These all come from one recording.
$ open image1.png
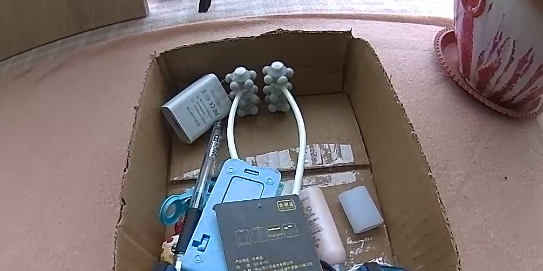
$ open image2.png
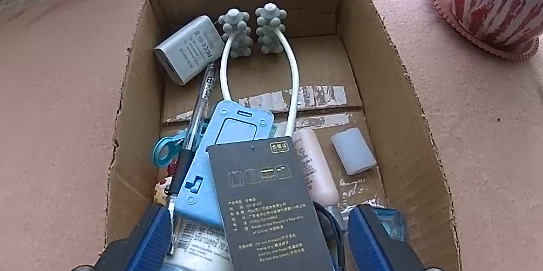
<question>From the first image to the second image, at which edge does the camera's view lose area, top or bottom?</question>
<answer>top</answer>
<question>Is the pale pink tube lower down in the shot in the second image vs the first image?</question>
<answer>no</answer>
